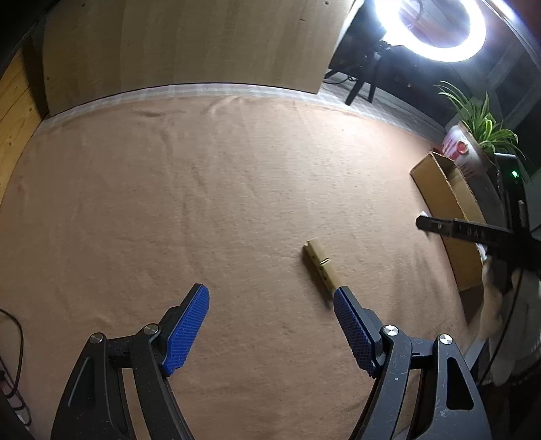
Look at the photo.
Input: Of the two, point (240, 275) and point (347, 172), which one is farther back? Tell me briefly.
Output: The farther one is point (347, 172).
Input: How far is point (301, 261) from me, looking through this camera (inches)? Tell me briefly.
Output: It's about 7.5 inches away.
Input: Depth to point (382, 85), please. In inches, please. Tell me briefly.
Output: Approximately 19.5 inches.
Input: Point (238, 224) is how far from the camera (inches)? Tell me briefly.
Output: It's roughly 7.4 inches from the lens.
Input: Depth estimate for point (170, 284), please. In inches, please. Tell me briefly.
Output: Maybe 5.9 inches.
